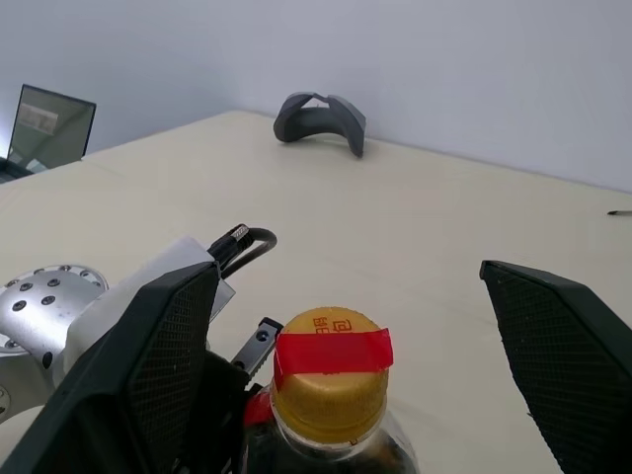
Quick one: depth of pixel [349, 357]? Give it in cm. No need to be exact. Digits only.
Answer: 9
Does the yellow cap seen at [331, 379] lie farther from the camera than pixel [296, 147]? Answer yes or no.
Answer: no
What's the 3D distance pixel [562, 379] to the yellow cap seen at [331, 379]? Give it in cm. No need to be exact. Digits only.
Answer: 5
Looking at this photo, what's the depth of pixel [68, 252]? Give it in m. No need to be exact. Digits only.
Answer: 0.41
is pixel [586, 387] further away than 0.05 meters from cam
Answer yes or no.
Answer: yes
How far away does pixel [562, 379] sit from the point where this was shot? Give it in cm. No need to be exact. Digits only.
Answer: 7
